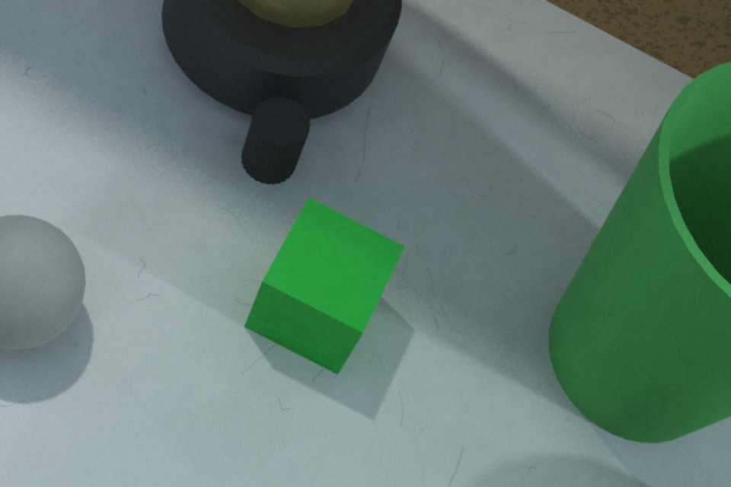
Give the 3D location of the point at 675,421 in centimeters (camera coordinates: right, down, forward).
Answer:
(9.7, 5.6, 38.3)

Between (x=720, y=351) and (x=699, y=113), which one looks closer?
(x=720, y=351)

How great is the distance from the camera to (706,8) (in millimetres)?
463

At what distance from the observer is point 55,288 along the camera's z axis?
1.139ft

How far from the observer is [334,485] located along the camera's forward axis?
377 millimetres

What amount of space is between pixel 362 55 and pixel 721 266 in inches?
5.61

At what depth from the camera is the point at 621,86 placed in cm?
48.2

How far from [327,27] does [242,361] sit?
0.117 meters

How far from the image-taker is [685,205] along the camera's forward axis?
401 mm

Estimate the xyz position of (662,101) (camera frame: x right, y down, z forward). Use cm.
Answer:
(11.8, -5.6, 48.4)

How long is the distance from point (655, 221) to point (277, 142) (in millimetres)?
134

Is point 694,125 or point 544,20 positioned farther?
point 544,20

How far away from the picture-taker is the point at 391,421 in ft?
1.283

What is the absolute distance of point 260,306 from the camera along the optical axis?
1.240ft

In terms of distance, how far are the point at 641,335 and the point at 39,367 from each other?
0.591ft

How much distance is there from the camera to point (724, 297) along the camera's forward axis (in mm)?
308

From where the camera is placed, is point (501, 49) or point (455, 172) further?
point (501, 49)
